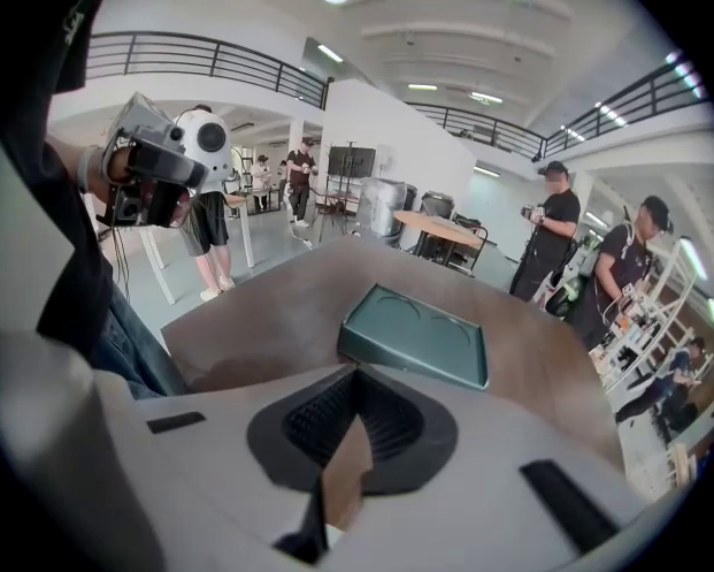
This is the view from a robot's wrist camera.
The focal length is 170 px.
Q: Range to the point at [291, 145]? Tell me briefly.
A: Around 3.50 m.
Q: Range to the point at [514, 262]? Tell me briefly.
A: Around 3.94 m.
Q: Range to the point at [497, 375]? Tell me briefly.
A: Around 0.29 m.
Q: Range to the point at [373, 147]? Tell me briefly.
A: Around 3.22 m.
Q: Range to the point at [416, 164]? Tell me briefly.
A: Around 3.02 m.
